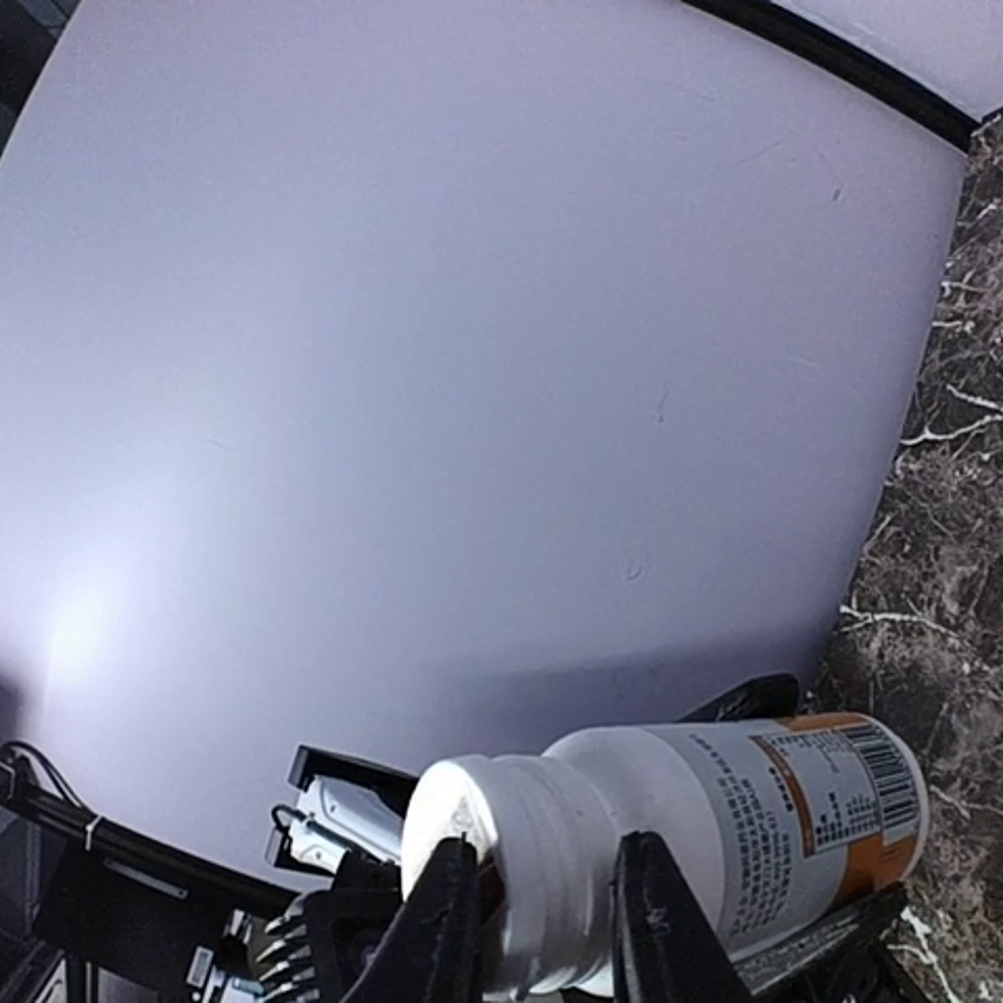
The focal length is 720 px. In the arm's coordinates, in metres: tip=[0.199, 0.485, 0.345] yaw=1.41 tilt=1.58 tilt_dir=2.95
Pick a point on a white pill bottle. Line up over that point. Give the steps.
White pill bottle: pixel (790, 815)
Spot straight below the gripper: (736, 901)
Error right in the image ≈ 0.008 m
Error up in the image ≈ 0.012 m
Image right, in the arm's axes = (cos(yaw), sin(yaw)) = (cos(1.41), sin(1.41)) = (0.160, 0.987)
Image up, in the arm's axes = (-sin(yaw), cos(yaw)) = (-0.987, 0.160)
Move = error right · image right + error up · image up = 0.008 · (0.160, 0.987) + 0.012 · (-0.987, 0.160) = (-0.011, 0.010) m
New position = tip + move = (0.199, 0.485) + (-0.011, 0.010) = (0.188, 0.495) m
Length of the move = √((-0.011)² + 0.010²) = 0.015 m
Lined up before moving (within 0.02 m)? 0.015 < 0.02, so yes
